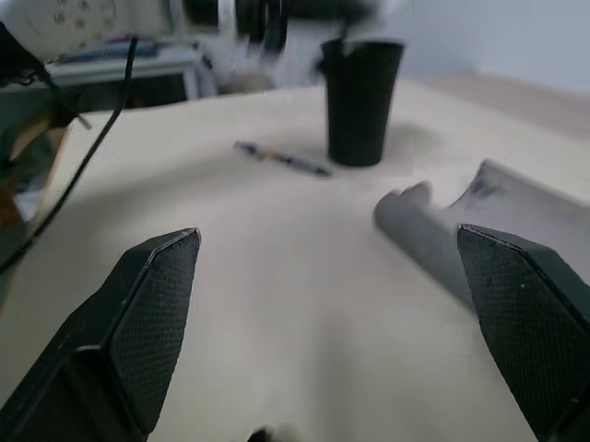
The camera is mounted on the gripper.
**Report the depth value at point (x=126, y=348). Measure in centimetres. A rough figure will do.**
6 centimeters

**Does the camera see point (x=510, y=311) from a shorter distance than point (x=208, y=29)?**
yep

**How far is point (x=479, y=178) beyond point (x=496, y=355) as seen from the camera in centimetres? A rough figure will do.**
23 centimeters

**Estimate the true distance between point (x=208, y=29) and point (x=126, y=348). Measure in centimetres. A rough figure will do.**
25 centimeters

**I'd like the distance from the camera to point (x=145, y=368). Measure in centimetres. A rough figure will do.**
7 centimeters

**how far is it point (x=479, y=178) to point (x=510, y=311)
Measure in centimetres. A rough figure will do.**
26 centimeters

